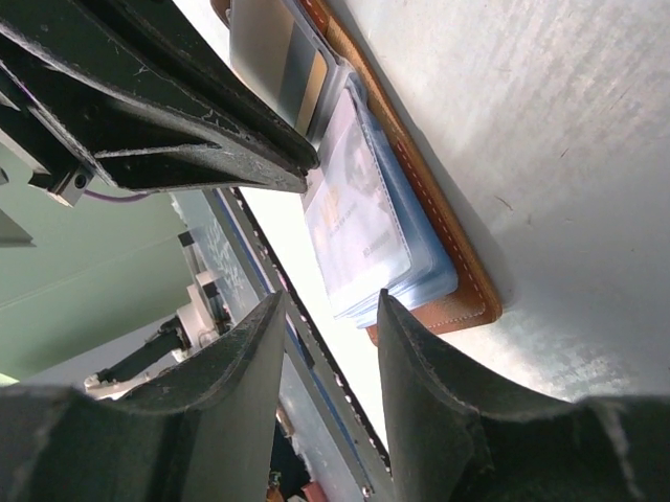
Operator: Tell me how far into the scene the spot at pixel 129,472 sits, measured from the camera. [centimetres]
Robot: 4.3 centimetres
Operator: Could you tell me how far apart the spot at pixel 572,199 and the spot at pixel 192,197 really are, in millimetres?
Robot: 584 millimetres
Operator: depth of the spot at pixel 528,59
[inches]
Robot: 3.4 inches
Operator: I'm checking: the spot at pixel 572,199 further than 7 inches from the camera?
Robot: No
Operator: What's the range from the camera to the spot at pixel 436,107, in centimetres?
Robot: 11.7 centimetres
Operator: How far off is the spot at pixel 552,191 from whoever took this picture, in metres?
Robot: 0.095 metres
